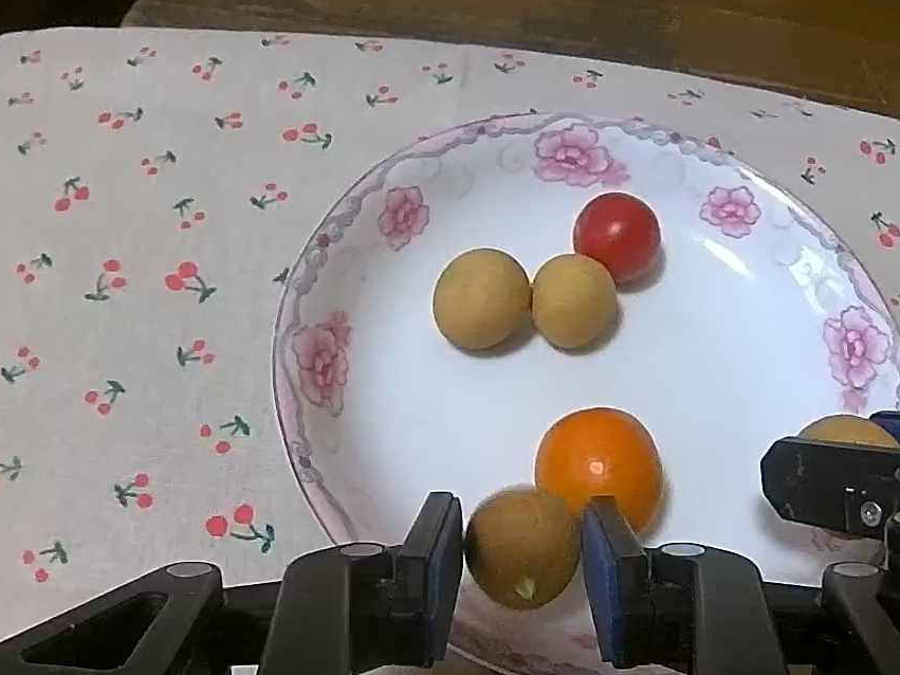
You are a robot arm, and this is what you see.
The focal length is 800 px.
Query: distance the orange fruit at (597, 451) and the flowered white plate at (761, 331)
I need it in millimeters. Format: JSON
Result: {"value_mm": 91}
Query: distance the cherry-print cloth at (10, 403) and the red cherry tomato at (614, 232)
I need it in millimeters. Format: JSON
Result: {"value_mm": 198}
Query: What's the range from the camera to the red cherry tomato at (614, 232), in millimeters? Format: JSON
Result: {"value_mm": 245}
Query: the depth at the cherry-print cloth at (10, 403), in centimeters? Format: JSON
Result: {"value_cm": 20.7}
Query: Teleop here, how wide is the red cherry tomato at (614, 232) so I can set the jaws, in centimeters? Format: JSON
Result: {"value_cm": 2.8}
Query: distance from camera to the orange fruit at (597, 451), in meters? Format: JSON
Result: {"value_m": 0.195}
